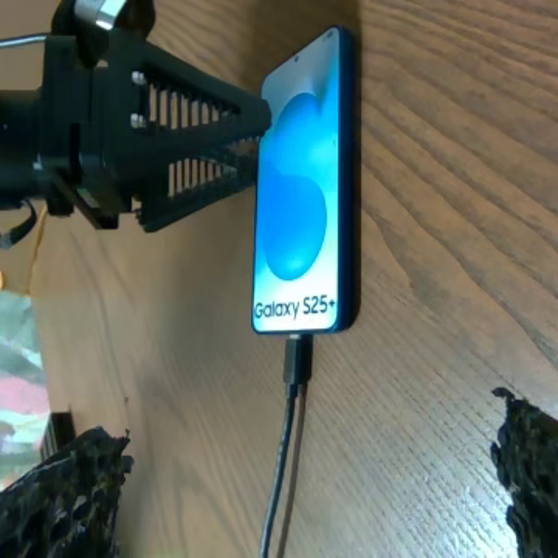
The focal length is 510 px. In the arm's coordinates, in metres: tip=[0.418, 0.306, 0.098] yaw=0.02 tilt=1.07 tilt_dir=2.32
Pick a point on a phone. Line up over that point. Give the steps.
Phone: pixel (303, 237)
Going straight down, the gripper lands at: (545, 446)
Offset right in the image ≈ -0.101 m
Offset up in the image ≈ 0.097 m
Image right, in the arm's axes = (cos(yaw), sin(yaw)) = (cos(0.02), sin(0.02)) = (1.000, 0.020)
Image up, in the arm's axes = (-sin(yaw), cos(yaw)) = (-0.020, 1.000)
Move = offset right * image right + offset up * image up = -0.101 * (1.000, 0.020) + 0.097 * (-0.020, 1.000) = (-0.103, 0.095) m
Goal = tip + move = (0.418, 0.306) + (-0.103, 0.095) = (0.315, 0.401) m
Distance to move = sqrt((-0.103)^2 + 0.095^2) = 0.140 m
Lined up already (within 0.02 m)? 0.140 >= 0.02, so no
